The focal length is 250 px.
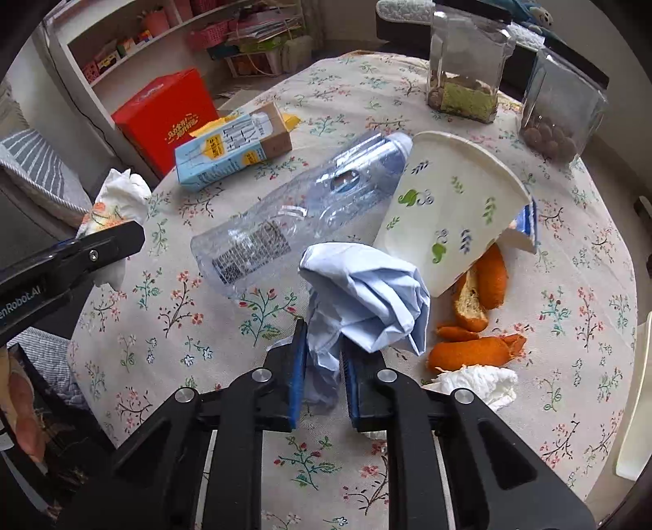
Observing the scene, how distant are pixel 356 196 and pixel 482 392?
13.9cm

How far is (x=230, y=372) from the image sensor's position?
154mm

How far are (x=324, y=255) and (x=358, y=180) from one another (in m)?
0.078

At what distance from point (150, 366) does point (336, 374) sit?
0.168 meters

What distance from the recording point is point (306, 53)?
86.7 cm

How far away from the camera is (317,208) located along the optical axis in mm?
150

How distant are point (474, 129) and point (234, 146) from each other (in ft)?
0.872

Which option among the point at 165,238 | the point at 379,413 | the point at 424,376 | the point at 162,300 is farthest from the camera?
the point at 165,238

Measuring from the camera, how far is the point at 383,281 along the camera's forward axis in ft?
0.304

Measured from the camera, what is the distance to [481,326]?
135mm

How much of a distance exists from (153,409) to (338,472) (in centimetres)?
15.2

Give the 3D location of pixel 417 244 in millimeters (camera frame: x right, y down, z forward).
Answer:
(46, -11, 122)

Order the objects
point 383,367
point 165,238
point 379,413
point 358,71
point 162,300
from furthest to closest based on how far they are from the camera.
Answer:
1. point 358,71
2. point 165,238
3. point 162,300
4. point 383,367
5. point 379,413

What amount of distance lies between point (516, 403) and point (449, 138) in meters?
0.178

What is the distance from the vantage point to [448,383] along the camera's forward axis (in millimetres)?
109

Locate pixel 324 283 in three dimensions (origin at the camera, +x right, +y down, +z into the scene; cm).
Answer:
(-0.1, 0.7, 10.0)

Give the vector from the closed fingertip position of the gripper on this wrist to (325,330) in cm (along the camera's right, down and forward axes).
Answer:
(-0.1, -1.2, -3.2)

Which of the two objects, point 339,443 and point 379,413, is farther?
point 339,443

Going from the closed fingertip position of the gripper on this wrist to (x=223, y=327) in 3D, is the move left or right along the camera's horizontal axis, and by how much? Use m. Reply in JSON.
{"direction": "left", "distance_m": 0.076}

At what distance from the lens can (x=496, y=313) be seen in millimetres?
147

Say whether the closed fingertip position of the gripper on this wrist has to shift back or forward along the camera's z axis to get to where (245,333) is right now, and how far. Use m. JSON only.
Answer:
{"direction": "forward", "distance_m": 0.036}

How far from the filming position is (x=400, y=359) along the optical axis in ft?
0.481

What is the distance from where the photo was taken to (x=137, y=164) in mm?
610

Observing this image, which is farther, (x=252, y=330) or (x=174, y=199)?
(x=174, y=199)

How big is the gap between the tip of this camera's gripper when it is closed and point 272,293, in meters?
0.063

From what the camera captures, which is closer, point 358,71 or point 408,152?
point 408,152

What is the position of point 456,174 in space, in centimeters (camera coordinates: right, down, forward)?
(6.7, -4.7, 11.1)
